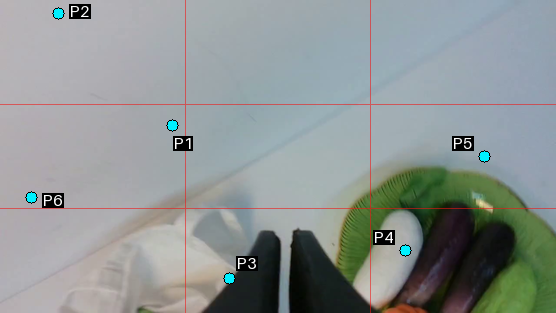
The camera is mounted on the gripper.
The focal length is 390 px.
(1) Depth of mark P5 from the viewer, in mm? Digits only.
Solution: 525
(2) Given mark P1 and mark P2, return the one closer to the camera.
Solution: mark P2
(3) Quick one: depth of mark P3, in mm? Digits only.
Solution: 453
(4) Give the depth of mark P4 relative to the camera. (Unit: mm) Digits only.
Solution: 421
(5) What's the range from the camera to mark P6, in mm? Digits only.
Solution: 414
